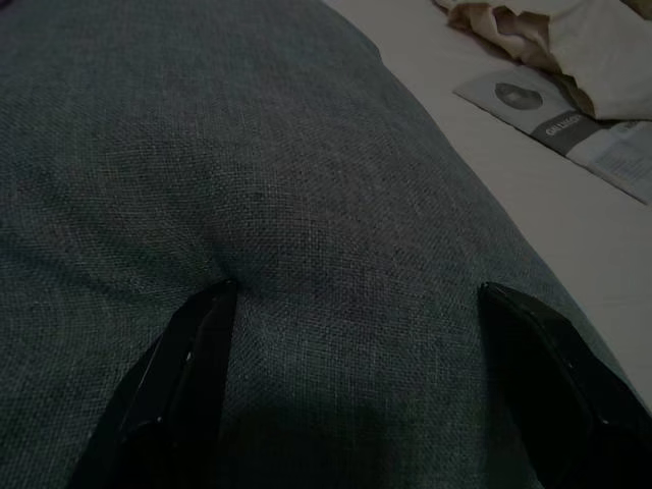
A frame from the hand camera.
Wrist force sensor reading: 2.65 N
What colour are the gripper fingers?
The gripper fingers are black.
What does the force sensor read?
The wrist force sensor reads 2.65 N.
Please tell me the depth of the grey pillow located at (255, 183) as seen from the camera.
Approx. 3.9 inches
What's the range from the camera to the spot at (578, 350)?
Approx. 3.1 inches
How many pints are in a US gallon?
Eight pints
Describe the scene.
A large, puffy item in dark woven fabric fills most of the dim view, with two black gripper fingers pressed against it. Behind it is a pale surface with a flat printed packet and some crumpled beige material on it.
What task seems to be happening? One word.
Grasping
